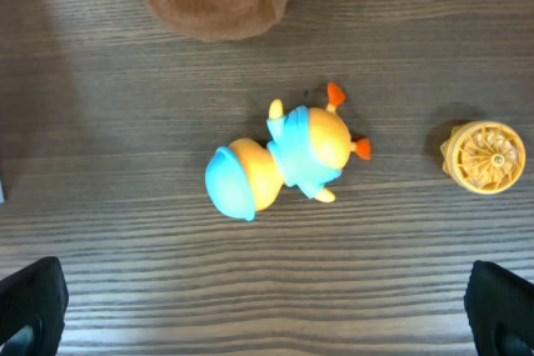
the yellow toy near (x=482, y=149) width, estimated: 52mm
